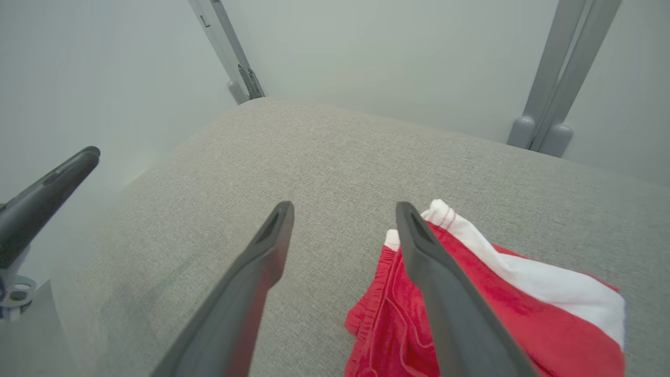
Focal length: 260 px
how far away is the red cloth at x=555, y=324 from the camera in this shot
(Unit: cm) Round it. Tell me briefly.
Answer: The red cloth at x=555, y=324 sits 14 cm from the camera.
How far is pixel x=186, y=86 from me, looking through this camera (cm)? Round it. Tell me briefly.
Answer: The camera sees pixel x=186, y=86 at a depth of 86 cm.
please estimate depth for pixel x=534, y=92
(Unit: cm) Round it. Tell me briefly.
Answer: In camera coordinates, pixel x=534, y=92 has a depth of 48 cm.
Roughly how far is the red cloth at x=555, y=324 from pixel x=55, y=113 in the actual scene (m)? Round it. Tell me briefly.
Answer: Pixel x=55, y=113 lies at a distance from the red cloth at x=555, y=324 of about 0.98 m.
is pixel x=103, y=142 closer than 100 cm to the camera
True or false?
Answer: True
